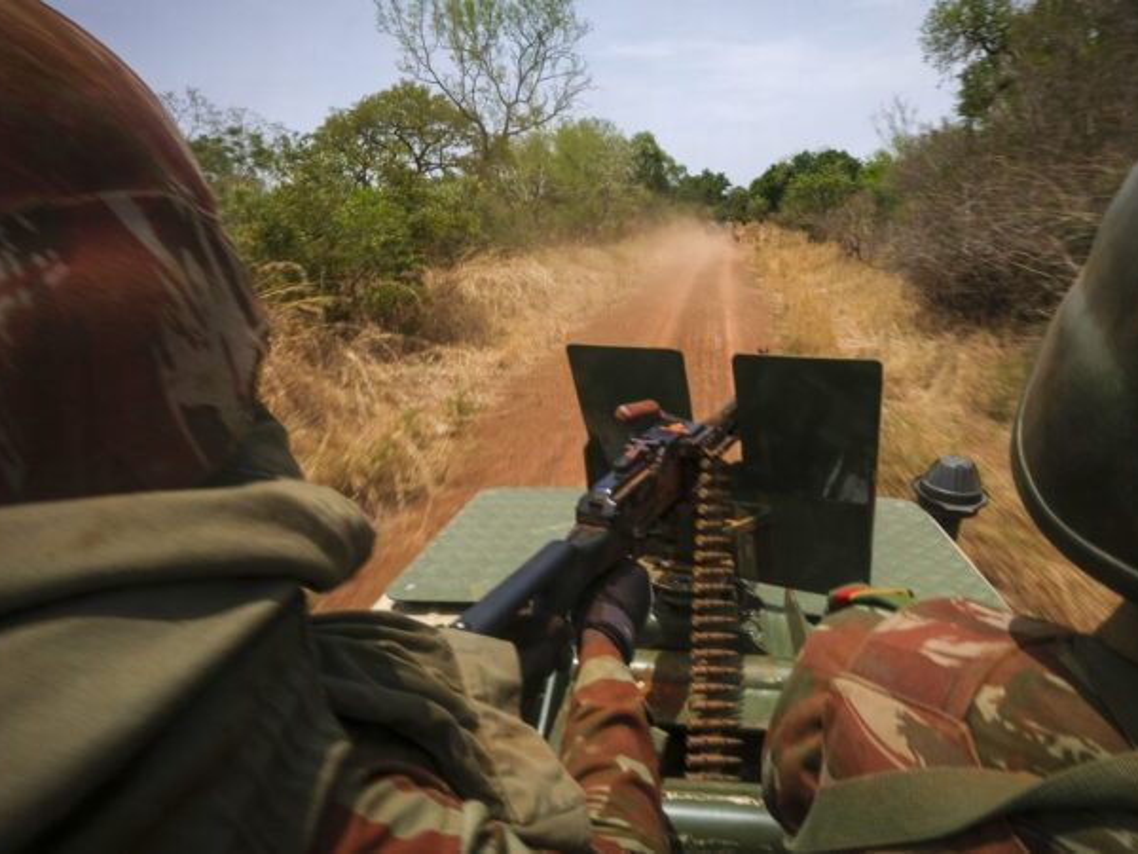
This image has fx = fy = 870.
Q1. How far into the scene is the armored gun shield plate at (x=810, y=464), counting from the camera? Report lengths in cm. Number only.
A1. 157

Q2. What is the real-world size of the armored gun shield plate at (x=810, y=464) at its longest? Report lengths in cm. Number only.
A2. 42

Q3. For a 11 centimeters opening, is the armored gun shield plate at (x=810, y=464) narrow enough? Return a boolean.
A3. False

